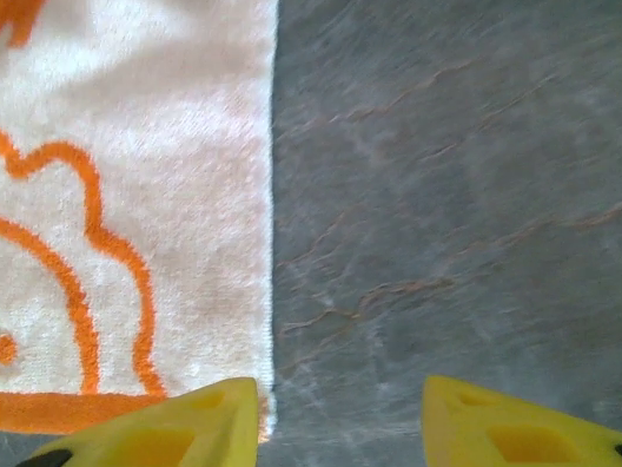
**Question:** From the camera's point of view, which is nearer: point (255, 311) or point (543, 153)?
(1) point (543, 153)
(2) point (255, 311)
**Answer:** 1

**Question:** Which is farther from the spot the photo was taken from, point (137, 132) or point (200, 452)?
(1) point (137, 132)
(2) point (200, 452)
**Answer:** 1

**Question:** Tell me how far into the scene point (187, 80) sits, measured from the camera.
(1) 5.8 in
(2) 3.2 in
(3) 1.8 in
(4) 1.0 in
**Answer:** 1

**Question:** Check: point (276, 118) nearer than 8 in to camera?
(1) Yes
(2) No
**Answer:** 1

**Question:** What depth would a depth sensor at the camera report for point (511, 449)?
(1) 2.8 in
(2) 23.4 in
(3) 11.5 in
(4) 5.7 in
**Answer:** 1

